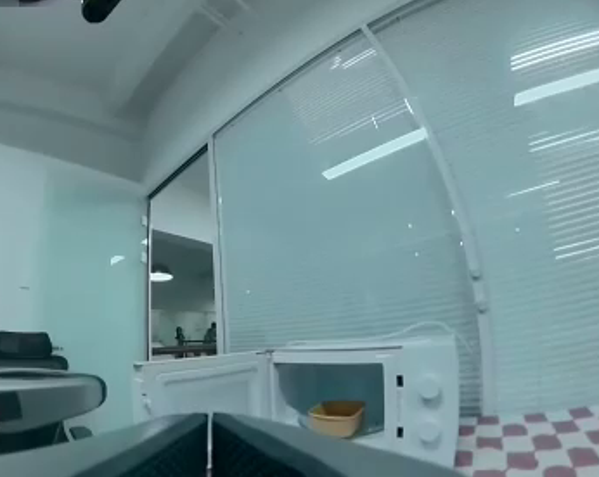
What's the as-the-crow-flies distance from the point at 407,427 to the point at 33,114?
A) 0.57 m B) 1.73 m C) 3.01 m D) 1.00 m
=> C) 3.01 m
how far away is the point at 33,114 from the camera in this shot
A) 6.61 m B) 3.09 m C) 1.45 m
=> C) 1.45 m
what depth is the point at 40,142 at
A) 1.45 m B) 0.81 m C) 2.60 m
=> A) 1.45 m
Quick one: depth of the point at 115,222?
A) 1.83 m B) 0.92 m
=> A) 1.83 m
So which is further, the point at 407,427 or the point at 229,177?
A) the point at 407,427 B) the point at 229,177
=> B) the point at 229,177
